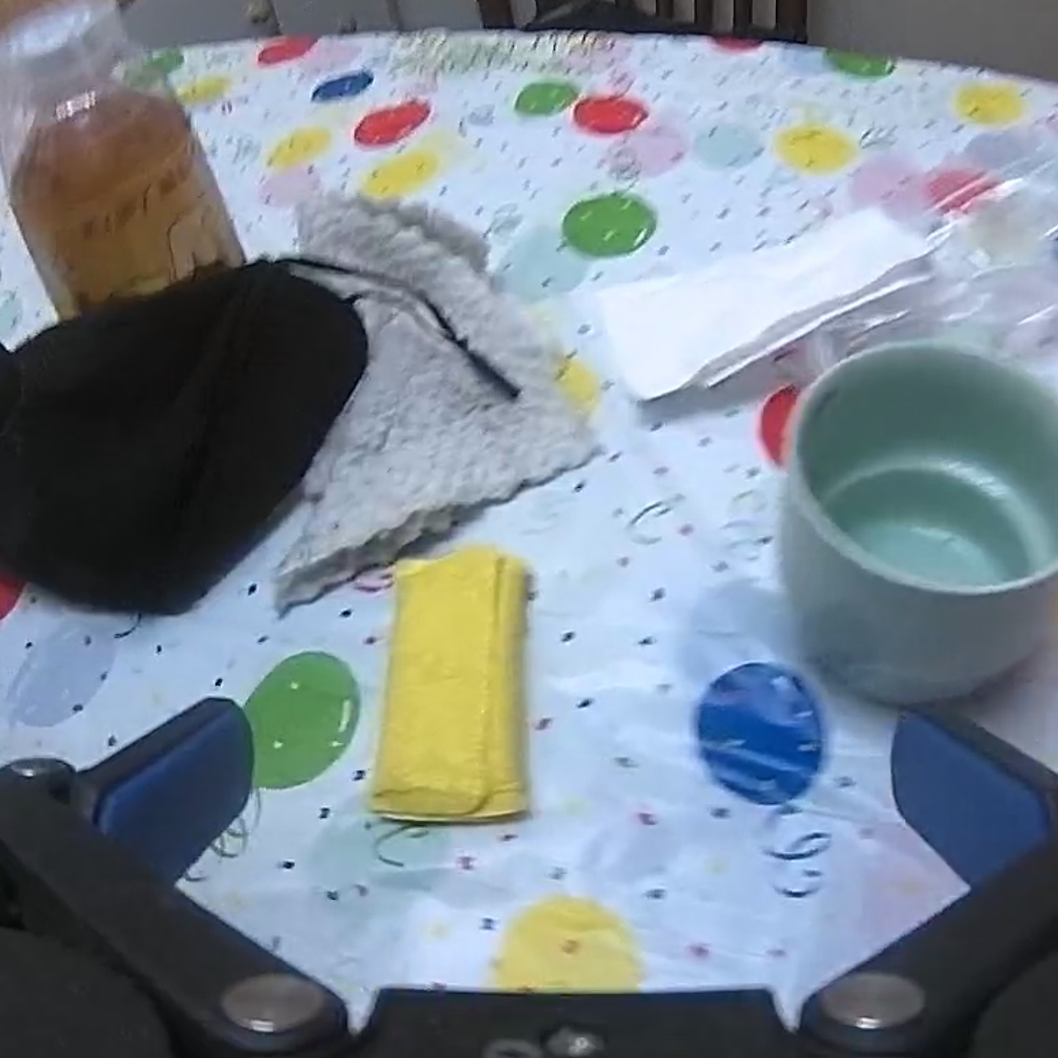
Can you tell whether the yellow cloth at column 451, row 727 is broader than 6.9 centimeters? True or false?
False
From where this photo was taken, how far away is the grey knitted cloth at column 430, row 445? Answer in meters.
~0.343 meters
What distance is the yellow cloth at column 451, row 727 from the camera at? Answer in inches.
~10.8 inches
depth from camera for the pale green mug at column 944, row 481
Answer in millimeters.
~297 millimeters
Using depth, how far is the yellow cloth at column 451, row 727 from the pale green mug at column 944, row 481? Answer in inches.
~6.4 inches
